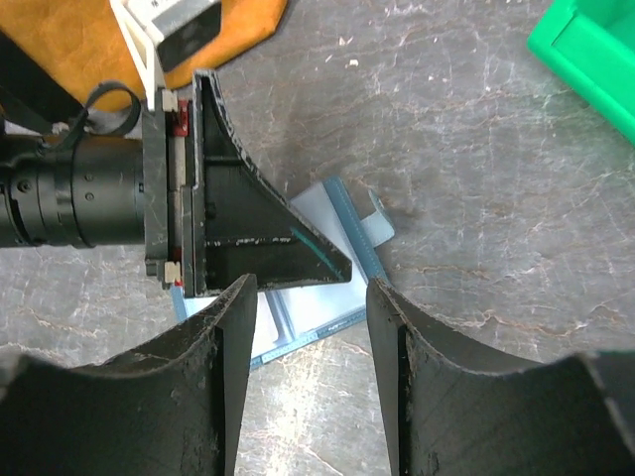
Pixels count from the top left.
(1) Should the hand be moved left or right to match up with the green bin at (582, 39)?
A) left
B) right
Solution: B) right
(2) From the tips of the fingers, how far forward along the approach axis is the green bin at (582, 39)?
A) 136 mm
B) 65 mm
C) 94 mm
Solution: A) 136 mm
